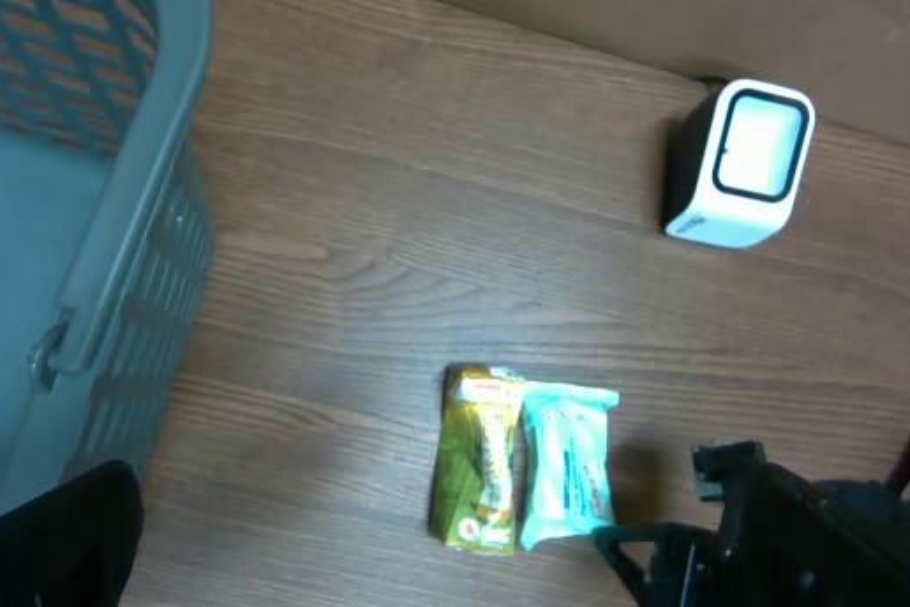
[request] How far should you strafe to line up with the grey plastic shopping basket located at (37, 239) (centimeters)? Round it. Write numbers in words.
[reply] Left: twenty-nine centimetres
